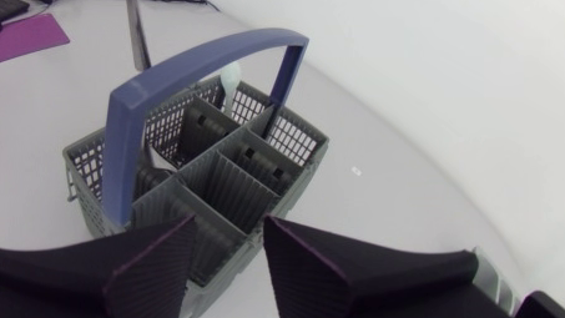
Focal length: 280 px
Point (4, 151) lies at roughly 23.6 cm from the camera.
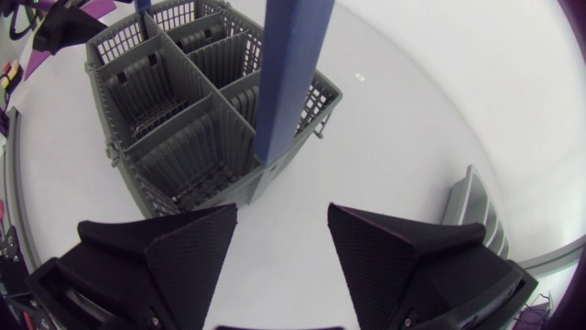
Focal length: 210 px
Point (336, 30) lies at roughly 41.2 cm from the camera.
